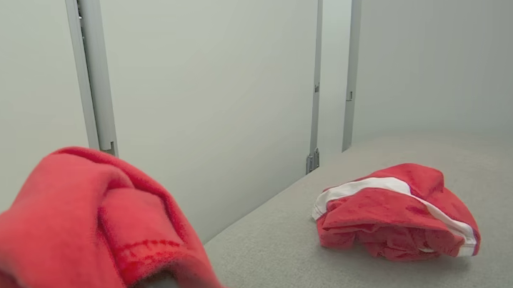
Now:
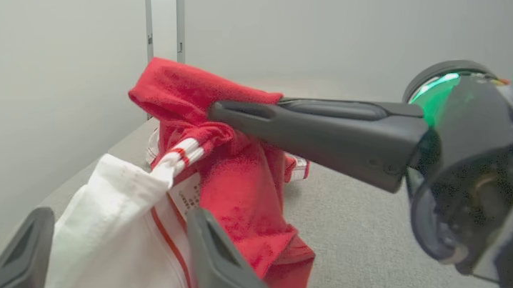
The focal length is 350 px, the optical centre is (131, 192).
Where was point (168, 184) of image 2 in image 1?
moved
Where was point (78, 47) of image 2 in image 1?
[247, 100]
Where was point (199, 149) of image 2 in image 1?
moved
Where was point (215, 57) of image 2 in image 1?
[389, 105]
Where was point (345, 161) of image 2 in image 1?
moved
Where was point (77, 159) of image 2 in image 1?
[233, 198]
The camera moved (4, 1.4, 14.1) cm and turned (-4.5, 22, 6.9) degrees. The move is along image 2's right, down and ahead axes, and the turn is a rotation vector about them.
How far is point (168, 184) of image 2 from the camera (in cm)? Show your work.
Match in image 1: it moved, so can't triangulate
Depth by eye ≈ 12.8 cm
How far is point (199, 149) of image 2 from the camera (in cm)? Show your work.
Match in image 1: it moved, so can't triangulate
Depth by eye ≈ 14.7 cm
